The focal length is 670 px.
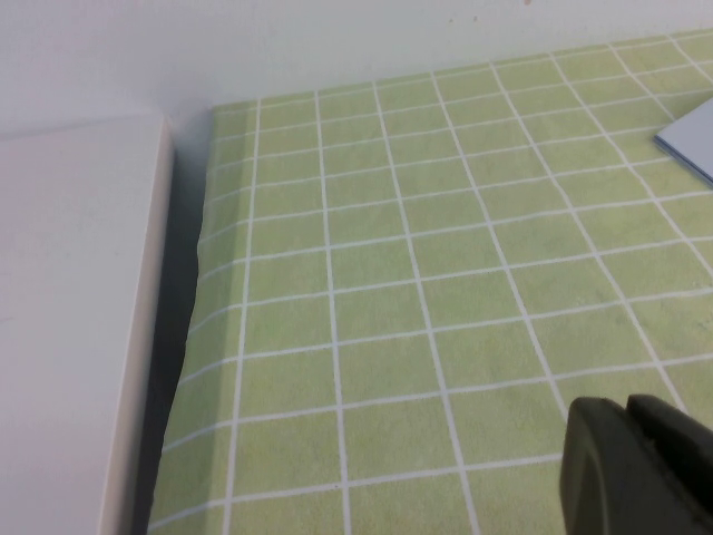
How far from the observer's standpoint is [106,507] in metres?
0.300

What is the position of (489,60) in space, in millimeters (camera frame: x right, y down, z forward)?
(119, -188, 588)

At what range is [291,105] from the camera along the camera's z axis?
57.3 centimetres

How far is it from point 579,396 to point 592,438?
22.5 cm

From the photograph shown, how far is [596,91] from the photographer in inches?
20.60

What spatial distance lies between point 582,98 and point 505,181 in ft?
0.416

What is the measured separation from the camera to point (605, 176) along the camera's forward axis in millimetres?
436

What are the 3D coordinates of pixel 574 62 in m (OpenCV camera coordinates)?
(0.185, -0.179, 0.566)

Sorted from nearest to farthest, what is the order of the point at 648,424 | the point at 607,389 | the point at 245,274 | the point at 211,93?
the point at 648,424
the point at 607,389
the point at 245,274
the point at 211,93

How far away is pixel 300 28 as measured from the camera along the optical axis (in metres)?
0.551

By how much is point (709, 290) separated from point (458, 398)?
0.477 ft

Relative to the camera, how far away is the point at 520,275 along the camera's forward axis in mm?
374

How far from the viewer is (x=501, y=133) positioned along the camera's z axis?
495mm

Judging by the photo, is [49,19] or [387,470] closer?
[387,470]

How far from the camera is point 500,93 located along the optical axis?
542 mm

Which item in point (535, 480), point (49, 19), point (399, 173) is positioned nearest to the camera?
point (535, 480)

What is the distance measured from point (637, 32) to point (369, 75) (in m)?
0.235

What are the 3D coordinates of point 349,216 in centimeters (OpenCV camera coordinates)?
(-0.2, -3.9, 43.8)

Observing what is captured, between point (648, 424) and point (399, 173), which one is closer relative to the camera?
point (648, 424)

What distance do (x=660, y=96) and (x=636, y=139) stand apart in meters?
0.069

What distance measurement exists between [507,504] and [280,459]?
0.099m

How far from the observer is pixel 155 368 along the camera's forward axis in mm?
410

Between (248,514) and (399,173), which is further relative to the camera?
(399,173)
